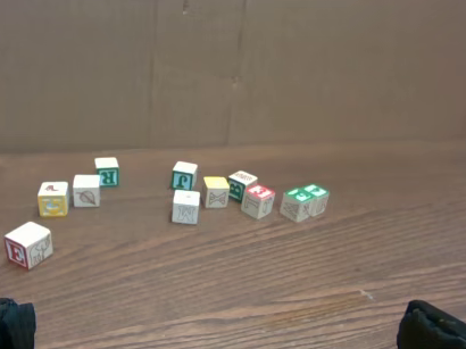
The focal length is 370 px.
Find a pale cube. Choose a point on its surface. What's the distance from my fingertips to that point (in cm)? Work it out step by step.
Where the fingertips would meet: at (198, 321), depth ≈ 9.5 cm
Pale cube: at (27, 241), depth ≈ 33.8 cm
Forward = object depth - fingertip depth = 33.8 - 9.5 = 24.3 cm
Right of the fingertips ≈ -16.0 cm
Down from the fingertips ≈ 1.3 cm
Total distance = √(forward² + right² + down²) = √(24.3² + (-16.0)² + 1.3²) = 29.1 cm
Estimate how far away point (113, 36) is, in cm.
54.2
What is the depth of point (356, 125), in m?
0.77
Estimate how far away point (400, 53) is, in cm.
72.1
